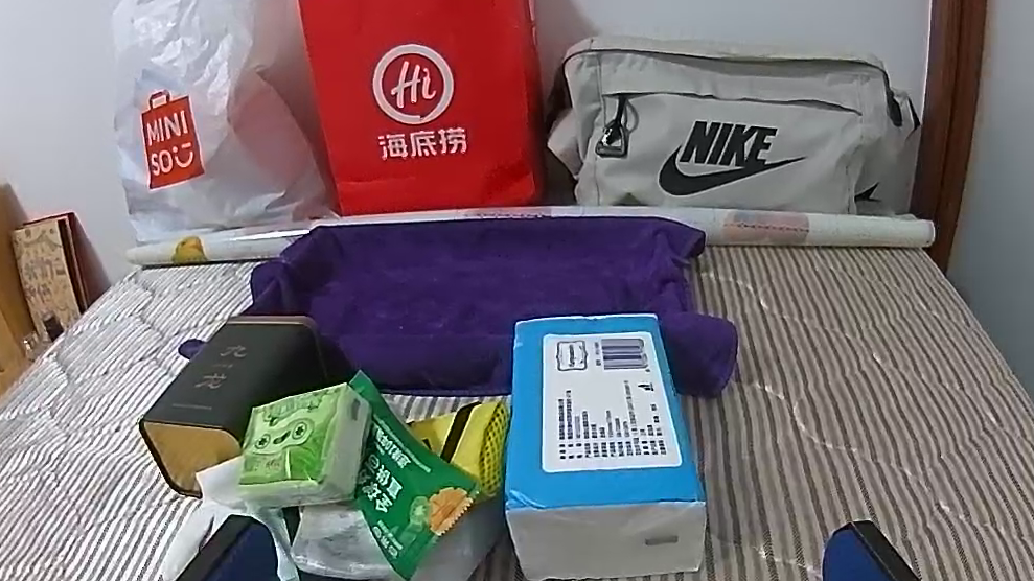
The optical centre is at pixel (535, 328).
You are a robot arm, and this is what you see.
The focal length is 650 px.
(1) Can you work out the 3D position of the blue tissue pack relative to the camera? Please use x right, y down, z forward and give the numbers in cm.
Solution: (2.3, 6.8, 27.1)
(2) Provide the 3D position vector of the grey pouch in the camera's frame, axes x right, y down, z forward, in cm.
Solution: (11.8, -20.3, 58.2)
